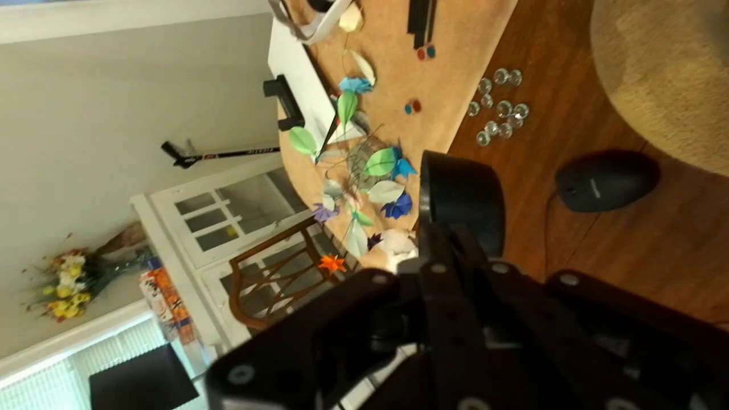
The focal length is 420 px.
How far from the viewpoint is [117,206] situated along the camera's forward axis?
87.41 inches

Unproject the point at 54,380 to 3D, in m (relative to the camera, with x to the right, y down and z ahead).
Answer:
(-1.528, 0.851, 2.044)

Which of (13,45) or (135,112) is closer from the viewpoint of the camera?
(13,45)

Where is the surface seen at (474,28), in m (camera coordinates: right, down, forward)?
(0.135, -0.225, 0.528)

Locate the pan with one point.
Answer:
(465,199)

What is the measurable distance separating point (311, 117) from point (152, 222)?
1.690 metres

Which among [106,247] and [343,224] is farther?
[106,247]

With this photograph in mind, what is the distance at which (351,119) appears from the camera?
0.772m

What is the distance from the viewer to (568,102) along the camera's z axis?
0.473 m

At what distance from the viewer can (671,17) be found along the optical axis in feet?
0.924

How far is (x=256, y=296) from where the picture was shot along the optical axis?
191.0 centimetres

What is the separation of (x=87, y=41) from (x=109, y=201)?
2.865ft

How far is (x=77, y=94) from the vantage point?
5.556ft

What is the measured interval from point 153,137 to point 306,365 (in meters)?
2.277

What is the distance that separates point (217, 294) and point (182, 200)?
2.214 feet

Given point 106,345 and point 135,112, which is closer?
point 135,112

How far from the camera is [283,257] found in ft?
6.734

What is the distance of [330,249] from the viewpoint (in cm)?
202.6
